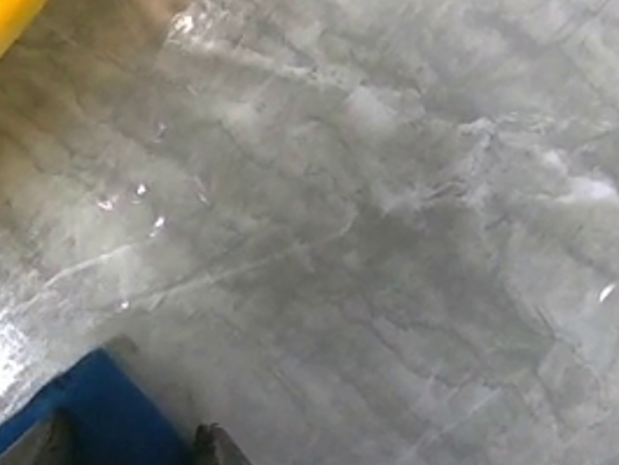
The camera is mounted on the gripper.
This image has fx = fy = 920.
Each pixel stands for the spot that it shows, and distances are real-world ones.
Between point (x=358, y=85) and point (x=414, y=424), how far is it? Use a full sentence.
The actual distance between point (x=414, y=424) and point (x=358, y=85) is close to 5.5 centimetres.
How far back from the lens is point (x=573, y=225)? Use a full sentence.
Along the camera's viewing axis, point (x=573, y=225) is 14.9 centimetres out.
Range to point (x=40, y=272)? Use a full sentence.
Seen from the camera, point (x=40, y=272) lies at a depth of 14.3 centimetres.
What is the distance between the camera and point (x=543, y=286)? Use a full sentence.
From the lens, point (x=543, y=286) is about 15.0 centimetres away.
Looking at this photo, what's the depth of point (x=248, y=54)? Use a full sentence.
In this image, the depth of point (x=248, y=54) is roughly 14.1 centimetres.
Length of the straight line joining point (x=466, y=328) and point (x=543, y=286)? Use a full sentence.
The real-world distance between point (x=466, y=328) and point (x=543, y=286) is approximately 1.3 centimetres.
